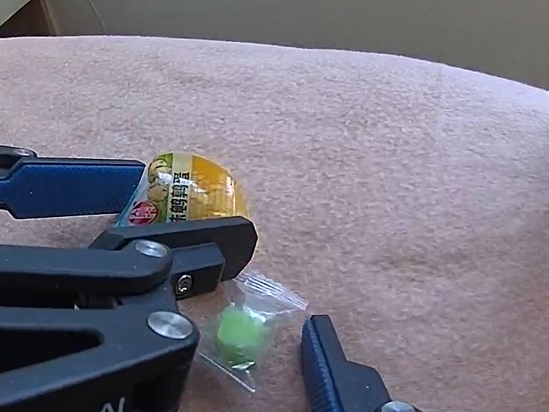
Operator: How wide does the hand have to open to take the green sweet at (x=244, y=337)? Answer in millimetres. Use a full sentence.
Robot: To grasp the green sweet at (x=244, y=337), the gripper must open about 15 mm.
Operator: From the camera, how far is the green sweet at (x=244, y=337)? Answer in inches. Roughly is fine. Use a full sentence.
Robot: The green sweet at (x=244, y=337) appears at a camera distance of 5 in.
